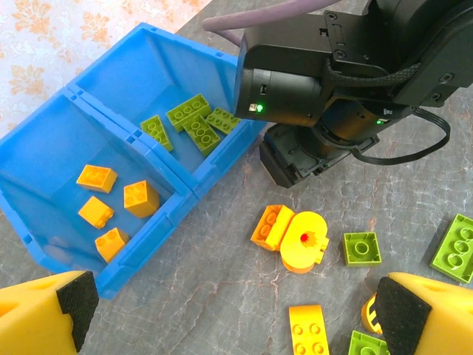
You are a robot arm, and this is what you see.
**Question:** Which side of the frame should the arm head for if it wants to avoid the small green square @ [363, 248]: left or right?
**Answer:** left

**Question:** Suppose the small green square @ [363, 248] and the orange brick @ [270, 226] swapped positions. From the camera's view, which side of the orange brick @ [270, 226] would the small green square @ [363, 248] sit on, left or right?
**Answer:** left

